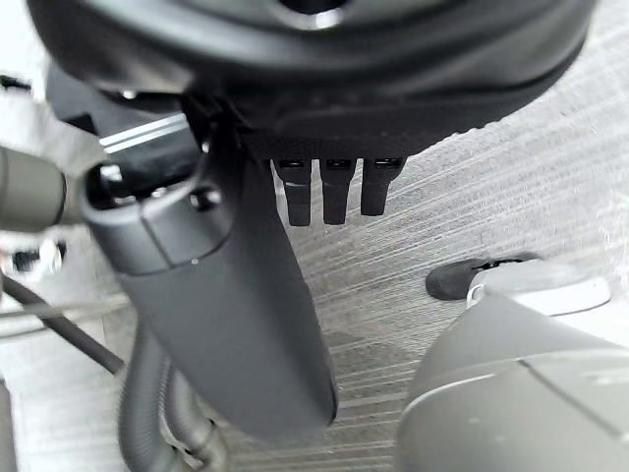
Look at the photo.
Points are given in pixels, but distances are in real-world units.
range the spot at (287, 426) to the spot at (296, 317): 3.5 cm.
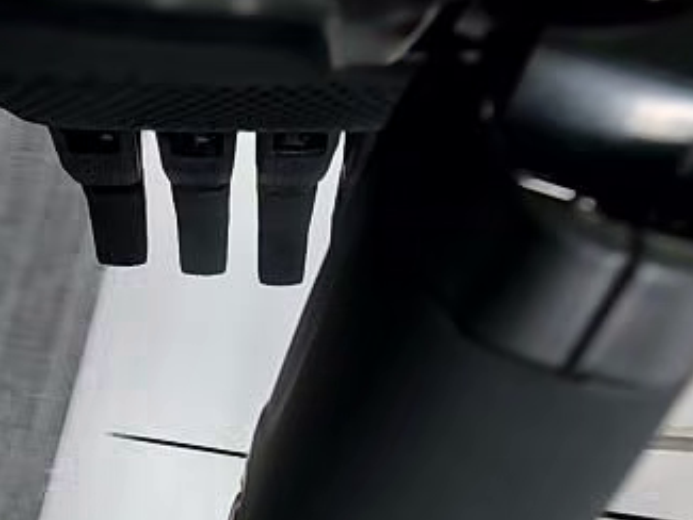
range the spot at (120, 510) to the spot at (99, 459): 7.3 cm.
